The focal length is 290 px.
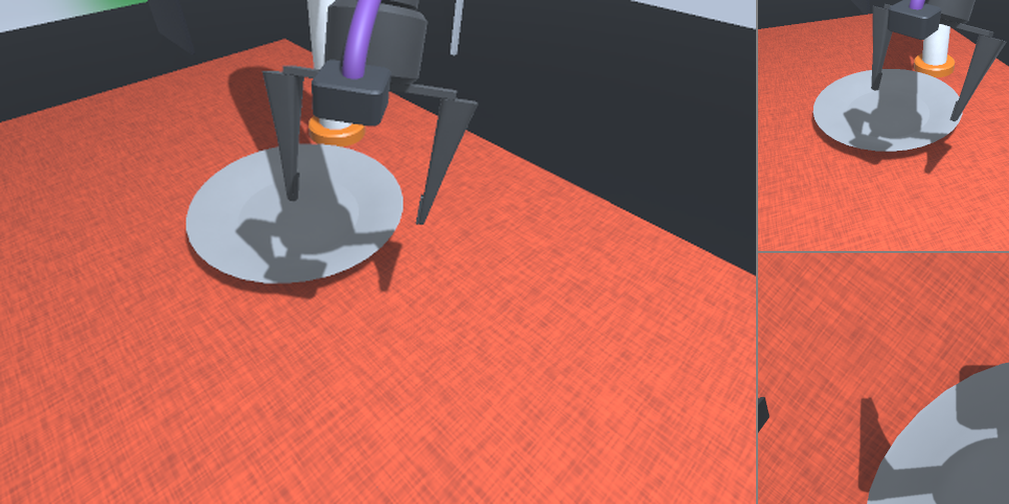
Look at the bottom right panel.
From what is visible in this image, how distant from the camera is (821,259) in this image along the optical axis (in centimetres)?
21.4

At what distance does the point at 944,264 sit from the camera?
0.698 feet

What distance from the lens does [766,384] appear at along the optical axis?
221 millimetres

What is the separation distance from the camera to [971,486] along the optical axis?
0.718ft

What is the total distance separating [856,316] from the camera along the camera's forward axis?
217mm

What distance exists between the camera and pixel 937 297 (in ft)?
0.704

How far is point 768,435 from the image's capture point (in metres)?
0.223

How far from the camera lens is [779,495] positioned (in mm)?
226

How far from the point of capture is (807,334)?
21.8cm
